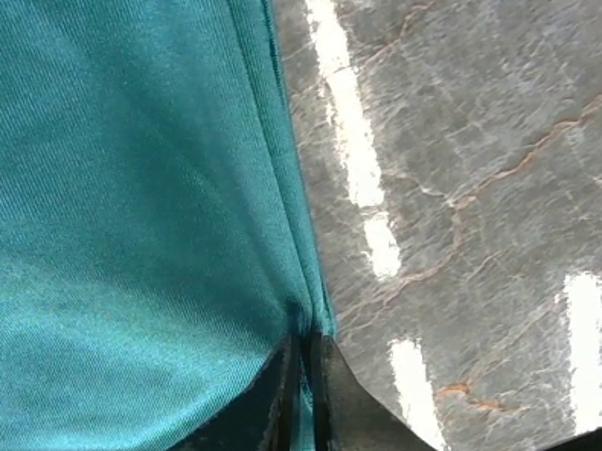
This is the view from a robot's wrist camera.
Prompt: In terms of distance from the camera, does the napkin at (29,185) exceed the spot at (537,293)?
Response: no

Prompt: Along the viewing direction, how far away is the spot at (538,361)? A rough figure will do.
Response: 18 cm

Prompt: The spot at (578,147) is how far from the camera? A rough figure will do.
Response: 16 cm

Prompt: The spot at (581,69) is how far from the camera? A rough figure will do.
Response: 15 cm

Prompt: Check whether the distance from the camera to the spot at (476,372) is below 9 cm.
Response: no

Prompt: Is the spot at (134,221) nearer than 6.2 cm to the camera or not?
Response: no

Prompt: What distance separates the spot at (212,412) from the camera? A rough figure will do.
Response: 16 cm

